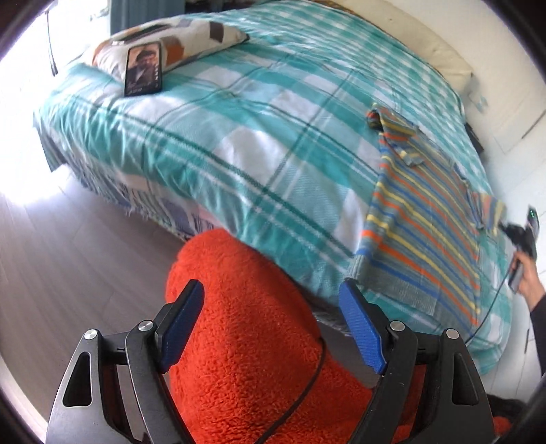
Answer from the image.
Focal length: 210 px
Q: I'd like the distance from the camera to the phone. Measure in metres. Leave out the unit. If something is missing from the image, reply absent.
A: 0.263
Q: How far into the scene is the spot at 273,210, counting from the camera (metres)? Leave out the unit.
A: 0.230
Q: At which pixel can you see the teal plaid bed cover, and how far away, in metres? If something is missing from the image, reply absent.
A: 259,143, 0.250 m
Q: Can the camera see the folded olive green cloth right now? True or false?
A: false
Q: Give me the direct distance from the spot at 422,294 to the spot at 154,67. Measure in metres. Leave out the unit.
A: 0.597
